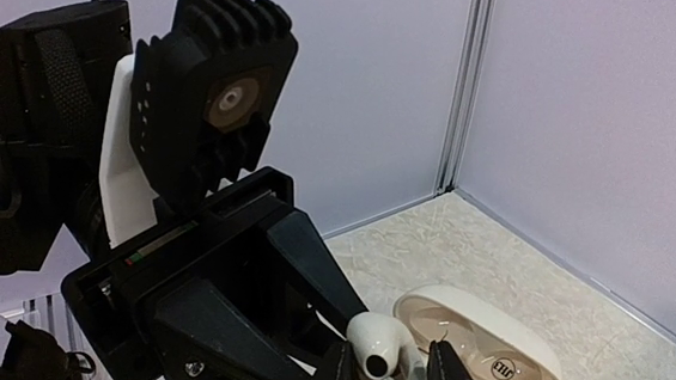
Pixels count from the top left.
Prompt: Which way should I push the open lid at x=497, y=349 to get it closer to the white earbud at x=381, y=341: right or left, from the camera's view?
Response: left

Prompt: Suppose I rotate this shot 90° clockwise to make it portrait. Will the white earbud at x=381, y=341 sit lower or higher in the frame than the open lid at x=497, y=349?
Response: higher

